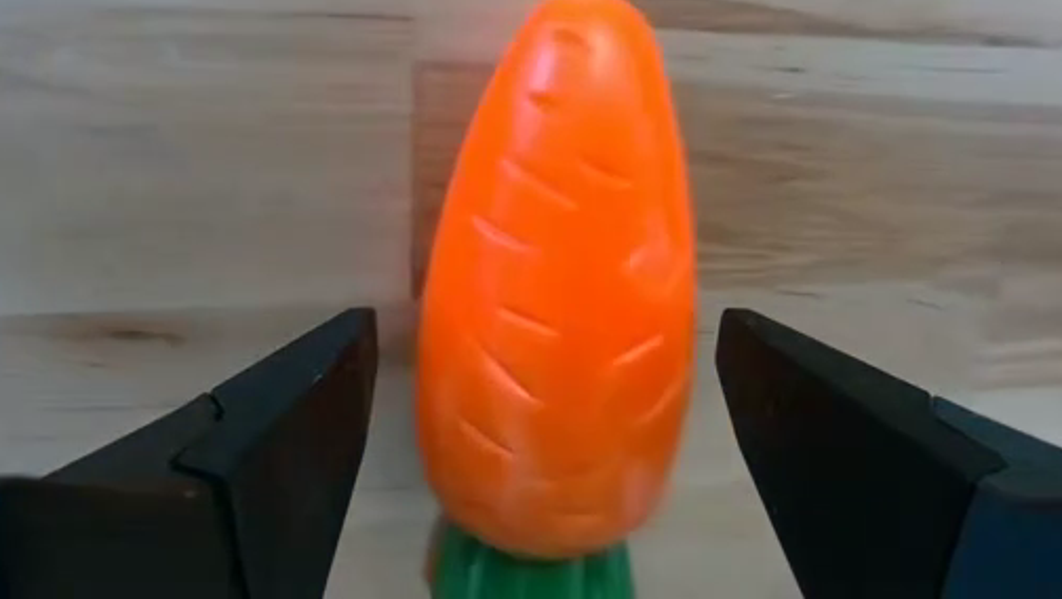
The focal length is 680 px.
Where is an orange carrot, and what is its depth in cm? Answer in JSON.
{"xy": [555, 271], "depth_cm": 7.8}
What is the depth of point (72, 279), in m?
0.096
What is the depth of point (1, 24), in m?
0.085
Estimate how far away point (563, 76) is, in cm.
7.7
